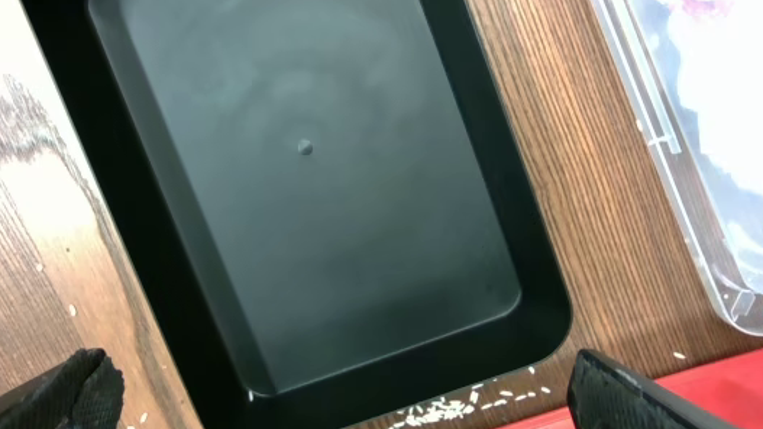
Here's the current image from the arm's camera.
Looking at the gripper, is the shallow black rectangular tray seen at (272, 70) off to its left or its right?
left
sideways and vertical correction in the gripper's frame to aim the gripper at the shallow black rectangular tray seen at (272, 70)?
3.9 cm left, then 2.7 cm up
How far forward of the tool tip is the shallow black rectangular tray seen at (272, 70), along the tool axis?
18.8 cm
